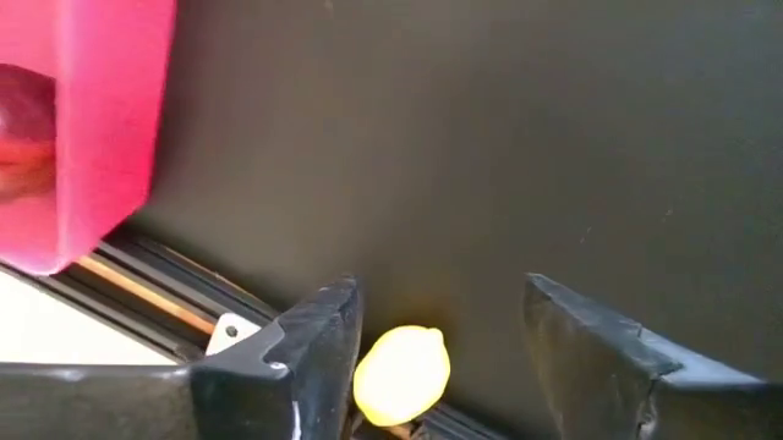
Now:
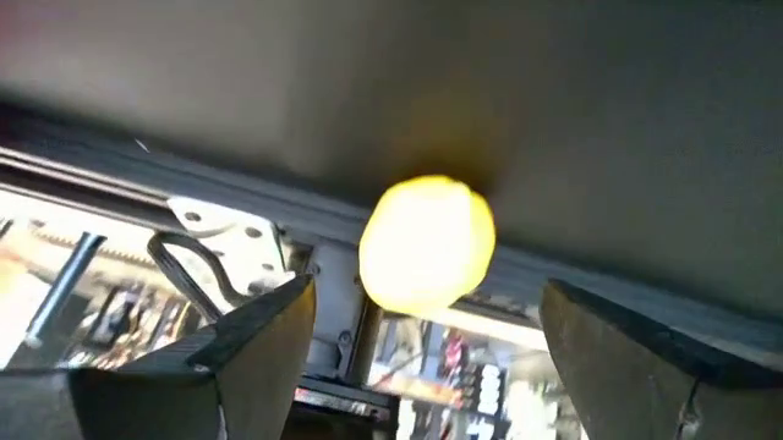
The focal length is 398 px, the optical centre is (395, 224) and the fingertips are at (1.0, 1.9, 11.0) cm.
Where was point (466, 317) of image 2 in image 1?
out of view
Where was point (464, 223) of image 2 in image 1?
[434, 356]
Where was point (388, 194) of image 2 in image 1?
[384, 337]
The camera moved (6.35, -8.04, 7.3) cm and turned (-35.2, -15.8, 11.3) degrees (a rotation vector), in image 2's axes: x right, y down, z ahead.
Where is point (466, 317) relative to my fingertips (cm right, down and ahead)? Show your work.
Match in image 1: out of view, so can't triangulate
Depth by eye ~ 25.6 cm
Right of the camera = (x - centre x) * depth / focal length = (466 - 395) * 25.6 / 398 = 4.6 cm
Down from the camera = (y - centre y) * depth / focal length = (317 - 224) * 25.6 / 398 = 6.0 cm
Offset = (right, down, depth) - fingertips = (4.6, 6.0, 25.6) - (1.0, 1.9, 11.0) = (3.6, 4.1, 14.6) cm
Between the fingers? no
